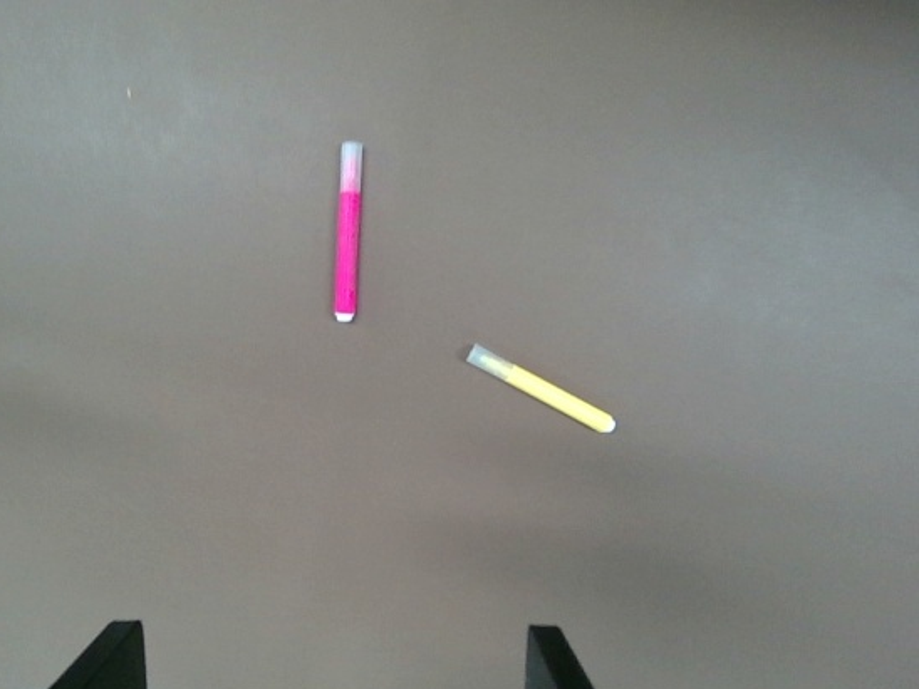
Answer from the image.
Where does the yellow pen @ (480,359) sit laterally compared with the fingertips (inches)? right by 3.5 in
Tell me the gap between the fingertips and the magenta pen @ (346,255). (in inches) 15.0 in
In the hand cam, gripper up or down to aim squarely at the yellow pen @ (480,359)? up
How far forward along the gripper's axis does the yellow pen @ (480,359) sit relative to the gripper's fingertips (inches)? 14.3 in
